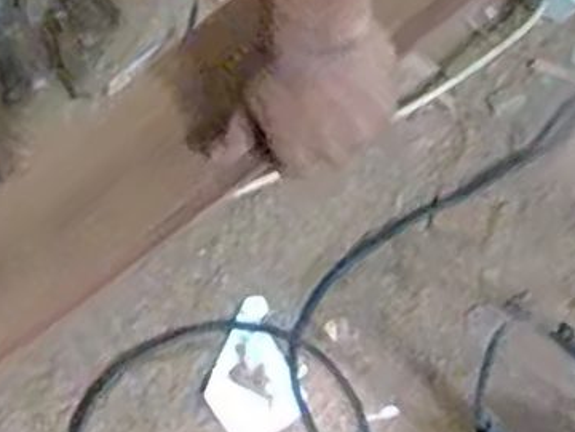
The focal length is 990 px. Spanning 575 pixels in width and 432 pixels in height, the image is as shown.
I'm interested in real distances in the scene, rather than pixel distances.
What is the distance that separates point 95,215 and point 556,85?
453 mm

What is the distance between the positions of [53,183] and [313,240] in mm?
252

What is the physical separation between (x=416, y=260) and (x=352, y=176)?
0.331ft

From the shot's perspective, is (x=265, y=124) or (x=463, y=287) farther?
(x=463, y=287)

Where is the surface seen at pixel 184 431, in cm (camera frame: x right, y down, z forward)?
(-8.8, 18.3, 85.8)

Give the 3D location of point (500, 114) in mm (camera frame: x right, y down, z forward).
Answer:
(200, -95, 920)

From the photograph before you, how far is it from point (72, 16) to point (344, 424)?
492 mm

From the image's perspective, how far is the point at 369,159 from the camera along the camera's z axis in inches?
36.64

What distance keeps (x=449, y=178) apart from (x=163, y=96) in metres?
0.29

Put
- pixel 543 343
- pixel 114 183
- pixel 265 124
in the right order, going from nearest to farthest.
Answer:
1. pixel 265 124
2. pixel 543 343
3. pixel 114 183

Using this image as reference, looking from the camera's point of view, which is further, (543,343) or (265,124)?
(543,343)

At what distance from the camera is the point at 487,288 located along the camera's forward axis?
0.87 metres

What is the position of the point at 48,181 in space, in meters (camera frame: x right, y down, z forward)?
(-0.224, -0.032, 0.943)

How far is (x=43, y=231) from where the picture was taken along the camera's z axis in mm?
922

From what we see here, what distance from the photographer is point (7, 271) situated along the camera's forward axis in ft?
2.97

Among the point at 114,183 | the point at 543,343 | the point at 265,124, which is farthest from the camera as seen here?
the point at 114,183

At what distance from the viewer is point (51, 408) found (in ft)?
2.85

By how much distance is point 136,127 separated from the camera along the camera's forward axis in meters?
0.97

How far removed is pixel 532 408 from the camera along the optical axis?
0.83 metres

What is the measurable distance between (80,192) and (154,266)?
0.10m

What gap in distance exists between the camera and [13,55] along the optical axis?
997 mm

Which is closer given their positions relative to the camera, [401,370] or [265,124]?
[265,124]

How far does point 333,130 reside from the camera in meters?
0.57
